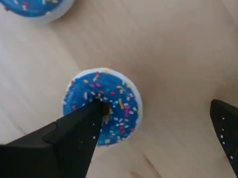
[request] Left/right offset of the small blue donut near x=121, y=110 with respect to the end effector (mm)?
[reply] left 22
